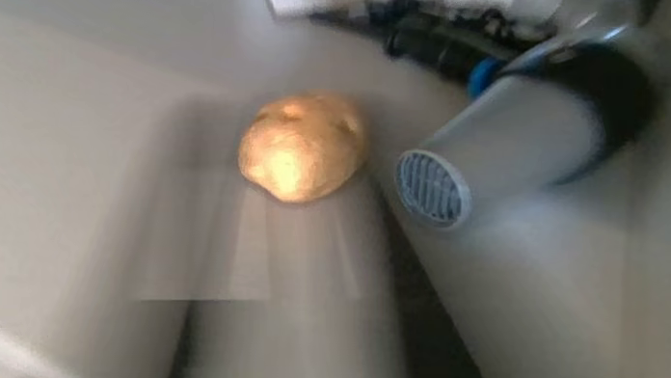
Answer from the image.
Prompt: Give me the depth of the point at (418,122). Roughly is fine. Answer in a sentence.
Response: It's about 44 centimeters away.

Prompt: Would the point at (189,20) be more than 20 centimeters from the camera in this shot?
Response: Yes

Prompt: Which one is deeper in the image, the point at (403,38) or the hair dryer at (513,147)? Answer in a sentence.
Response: The point at (403,38) is the farther one.

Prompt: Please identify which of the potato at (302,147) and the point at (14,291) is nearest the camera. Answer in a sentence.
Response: The point at (14,291) is the nearer one.

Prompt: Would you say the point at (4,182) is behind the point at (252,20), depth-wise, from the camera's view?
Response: No

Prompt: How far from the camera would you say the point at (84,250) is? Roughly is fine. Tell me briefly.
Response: Approximately 31 centimeters.

